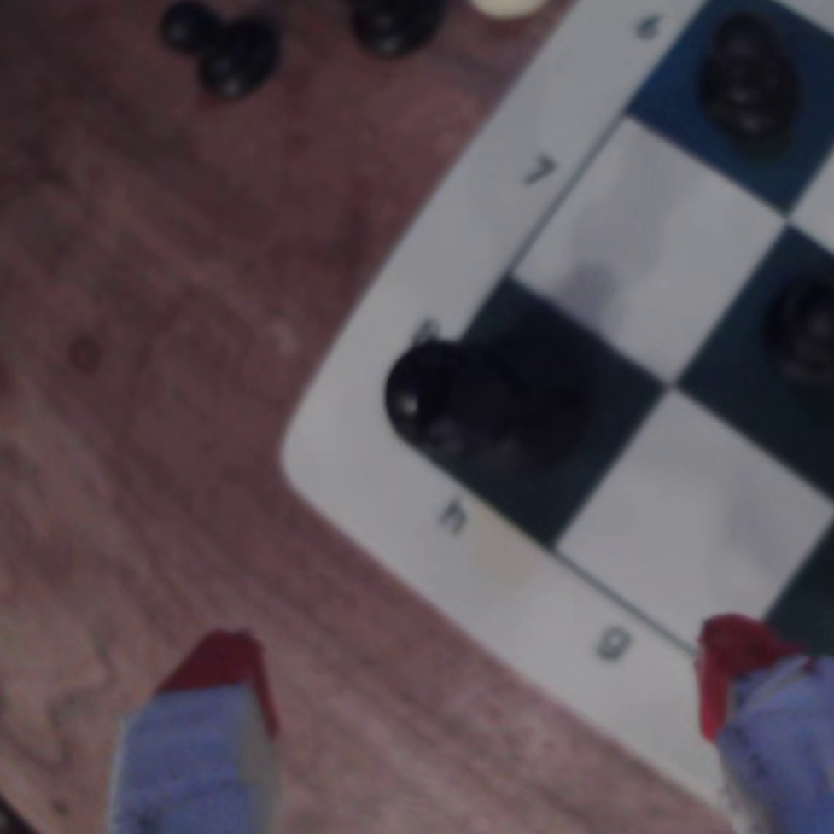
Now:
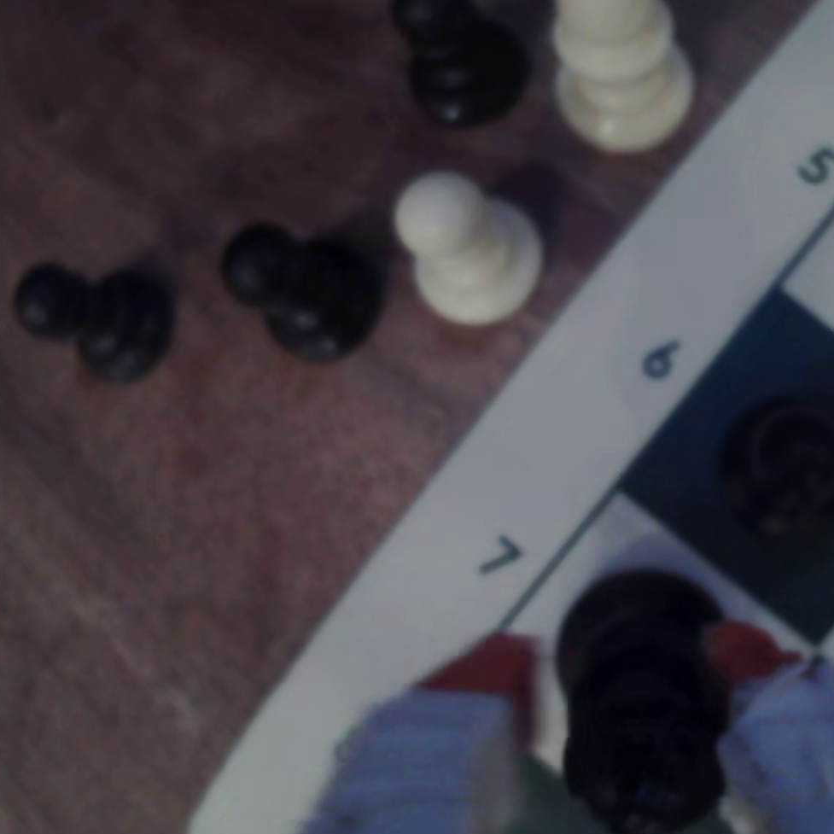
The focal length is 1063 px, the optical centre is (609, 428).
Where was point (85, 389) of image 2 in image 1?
[204, 111]
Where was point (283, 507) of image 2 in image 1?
[370, 161]
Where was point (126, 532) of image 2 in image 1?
[239, 205]
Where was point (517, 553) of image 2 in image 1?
[552, 166]
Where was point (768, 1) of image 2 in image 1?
out of view
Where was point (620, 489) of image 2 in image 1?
[628, 113]
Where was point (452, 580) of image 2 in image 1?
[503, 192]
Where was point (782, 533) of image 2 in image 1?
[747, 128]
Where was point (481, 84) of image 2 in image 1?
out of view
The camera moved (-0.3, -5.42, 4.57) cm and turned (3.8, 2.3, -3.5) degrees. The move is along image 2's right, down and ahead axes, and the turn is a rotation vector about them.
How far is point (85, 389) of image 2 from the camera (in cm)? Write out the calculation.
Match in image 1: (204, 111)
Lens distortion: too large to triangulate
Estimated depth ≈ 15.8 cm
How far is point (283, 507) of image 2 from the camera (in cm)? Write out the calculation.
Match in image 1: (370, 161)
Lens distortion: too large to triangulate
Estimated depth ≈ 15.2 cm
